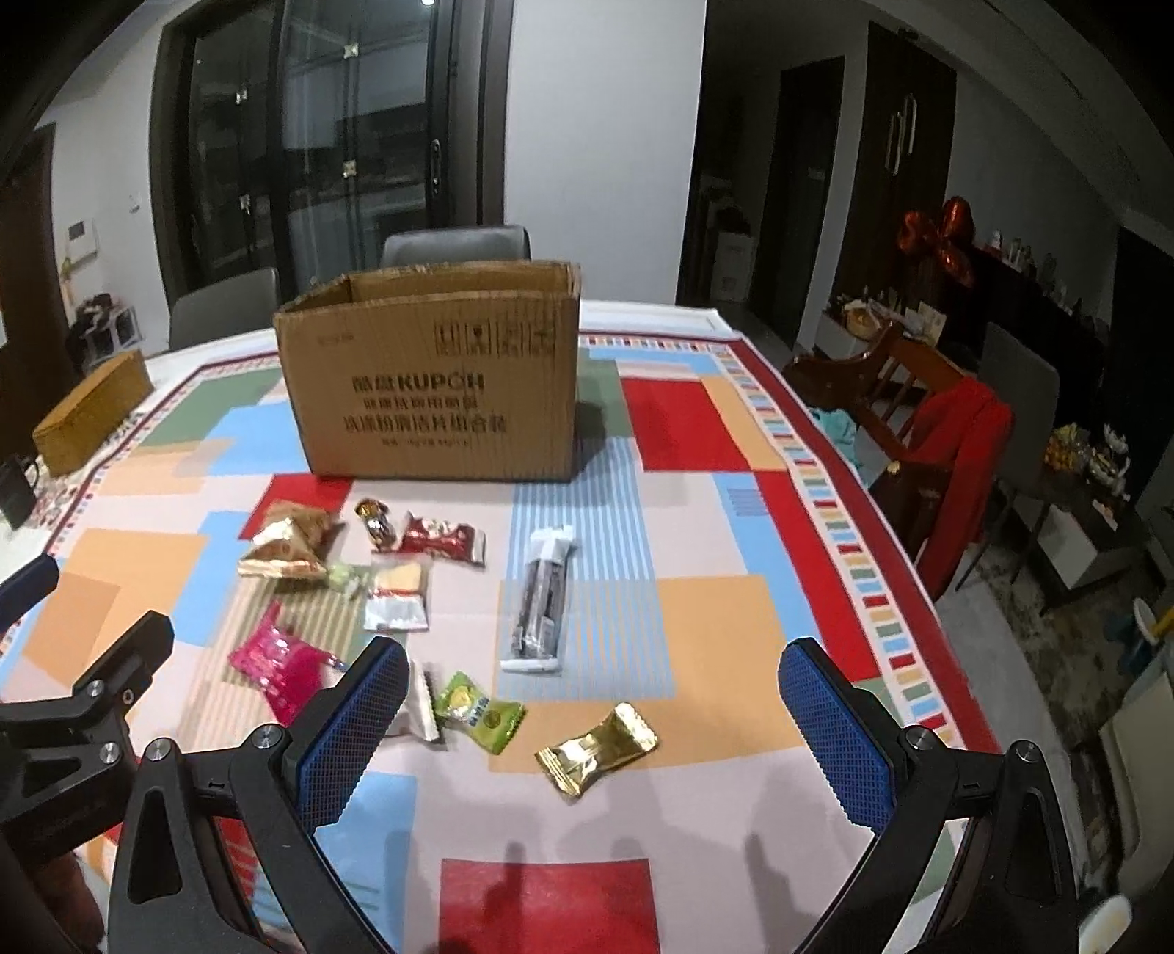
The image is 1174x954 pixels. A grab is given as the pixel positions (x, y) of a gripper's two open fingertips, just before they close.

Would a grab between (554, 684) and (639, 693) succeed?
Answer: No

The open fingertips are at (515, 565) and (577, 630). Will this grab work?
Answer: No

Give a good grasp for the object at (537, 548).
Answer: [[508, 591], [581, 598]]

